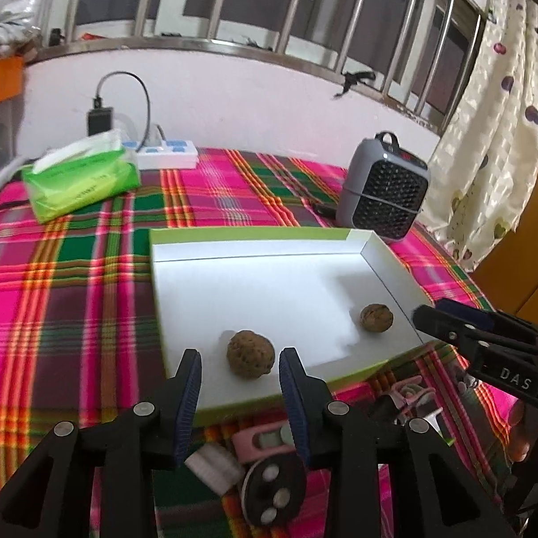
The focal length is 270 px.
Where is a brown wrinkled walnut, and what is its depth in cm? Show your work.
Position in the image: (251, 352)
Opposite edges: (241, 376), (259, 335)
Size in the image = sqrt((259 - 241)^2 + (376 - 335)^2) = 45 px
Physical size: about 2.8 cm
Distance from the camera = focal length * physical size / size in the image = 270 * 2.8 / 45 = 16.8 cm
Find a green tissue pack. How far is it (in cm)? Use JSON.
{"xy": [68, 186], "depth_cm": 24.9}
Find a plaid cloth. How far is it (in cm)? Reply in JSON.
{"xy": [41, 330], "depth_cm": 16.2}
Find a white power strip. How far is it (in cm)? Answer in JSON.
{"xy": [174, 154], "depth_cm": 36.6}
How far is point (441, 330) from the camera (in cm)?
14.4
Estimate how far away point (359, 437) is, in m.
0.062
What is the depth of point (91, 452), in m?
0.060
